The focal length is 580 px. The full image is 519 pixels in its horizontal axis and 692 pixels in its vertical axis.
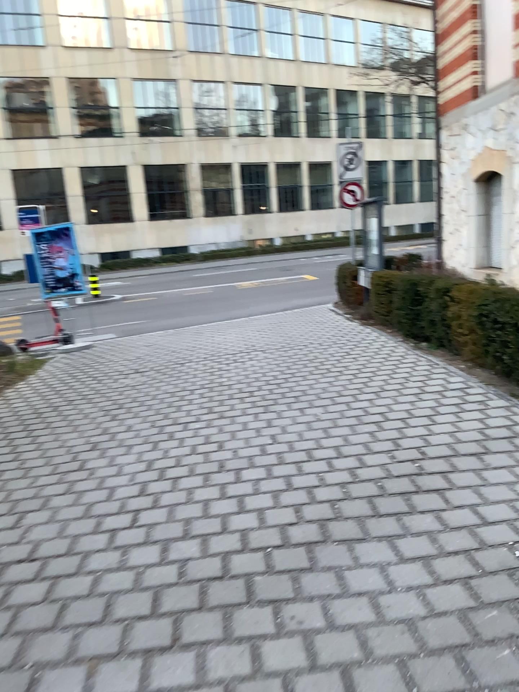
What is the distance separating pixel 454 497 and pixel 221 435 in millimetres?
1897

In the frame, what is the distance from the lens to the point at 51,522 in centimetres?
327

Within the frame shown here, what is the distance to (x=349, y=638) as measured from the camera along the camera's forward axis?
2.12 metres

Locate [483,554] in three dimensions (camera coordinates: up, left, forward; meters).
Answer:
(-0.97, -1.01, 2.58)

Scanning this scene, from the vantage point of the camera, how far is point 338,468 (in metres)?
3.62

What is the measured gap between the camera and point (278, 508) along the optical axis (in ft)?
10.4

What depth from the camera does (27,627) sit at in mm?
2350

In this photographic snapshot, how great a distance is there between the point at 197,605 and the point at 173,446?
6.51 feet

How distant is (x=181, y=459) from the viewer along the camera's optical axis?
13.2 feet

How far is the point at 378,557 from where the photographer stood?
2.63 meters

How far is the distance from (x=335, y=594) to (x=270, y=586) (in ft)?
0.92

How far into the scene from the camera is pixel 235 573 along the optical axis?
8.49 feet

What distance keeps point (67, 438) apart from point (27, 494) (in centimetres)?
110

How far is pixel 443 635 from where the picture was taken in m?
2.10

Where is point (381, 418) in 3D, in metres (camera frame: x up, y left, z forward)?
(-0.62, -0.95, 4.43)

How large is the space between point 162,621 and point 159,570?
0.37 metres

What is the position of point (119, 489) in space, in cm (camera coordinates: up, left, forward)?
(-95, 87, 361)
